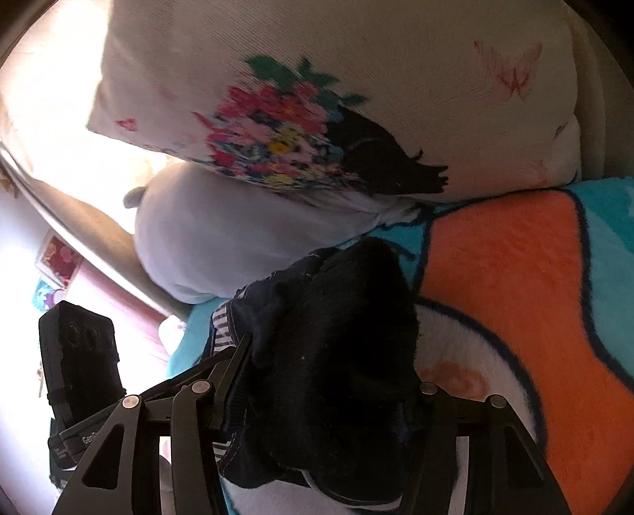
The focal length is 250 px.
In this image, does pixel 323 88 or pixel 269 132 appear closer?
pixel 323 88

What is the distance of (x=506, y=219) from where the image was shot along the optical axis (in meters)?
0.143

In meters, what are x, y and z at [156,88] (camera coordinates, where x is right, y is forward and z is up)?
(-0.085, 0.090, 0.093)

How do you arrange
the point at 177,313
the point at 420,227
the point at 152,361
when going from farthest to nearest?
1. the point at 152,361
2. the point at 177,313
3. the point at 420,227

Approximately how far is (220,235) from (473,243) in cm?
22.5

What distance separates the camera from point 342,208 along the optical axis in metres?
0.222

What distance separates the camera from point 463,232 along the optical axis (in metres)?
0.165

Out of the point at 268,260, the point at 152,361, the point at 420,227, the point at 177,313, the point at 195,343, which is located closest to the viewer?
the point at 420,227

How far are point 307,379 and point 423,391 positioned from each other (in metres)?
0.042

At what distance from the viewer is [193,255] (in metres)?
0.252

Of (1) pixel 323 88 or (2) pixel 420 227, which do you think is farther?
(2) pixel 420 227

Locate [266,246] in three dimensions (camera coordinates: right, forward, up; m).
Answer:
(-0.050, 0.240, 0.011)

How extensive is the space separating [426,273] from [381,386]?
116mm

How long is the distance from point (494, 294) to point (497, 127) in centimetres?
9.9

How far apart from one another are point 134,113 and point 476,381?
26.9cm

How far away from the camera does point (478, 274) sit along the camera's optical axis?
142 millimetres

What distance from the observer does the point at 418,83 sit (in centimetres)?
7.7

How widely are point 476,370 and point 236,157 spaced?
202mm

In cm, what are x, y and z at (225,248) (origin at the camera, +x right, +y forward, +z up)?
(-9.3, 24.2, 1.0)

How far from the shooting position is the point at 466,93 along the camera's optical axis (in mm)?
75

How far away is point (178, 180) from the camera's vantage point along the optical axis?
9.33 inches

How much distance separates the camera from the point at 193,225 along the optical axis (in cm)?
23.3

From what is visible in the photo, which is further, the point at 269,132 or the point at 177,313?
the point at 177,313
